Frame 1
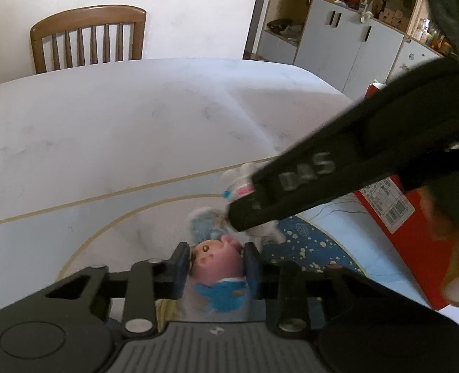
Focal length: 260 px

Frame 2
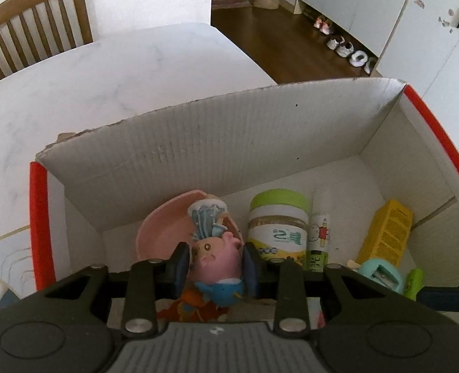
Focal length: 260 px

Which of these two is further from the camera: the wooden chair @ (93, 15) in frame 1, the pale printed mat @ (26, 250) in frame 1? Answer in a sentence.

From the camera's viewpoint, the farther of the wooden chair @ (93, 15) in frame 1 and the pale printed mat @ (26, 250) in frame 1 is the wooden chair.

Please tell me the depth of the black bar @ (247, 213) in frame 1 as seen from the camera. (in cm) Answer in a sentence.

The black bar @ (247, 213) in frame 1 is at a depth of 10.2 centimeters.

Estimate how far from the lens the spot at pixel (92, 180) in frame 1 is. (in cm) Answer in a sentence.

In camera coordinates, the spot at pixel (92, 180) in frame 1 has a depth of 20.5 centimeters.

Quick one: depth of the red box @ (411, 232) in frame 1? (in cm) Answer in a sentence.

The camera sees the red box @ (411, 232) in frame 1 at a depth of 20.6 centimeters.

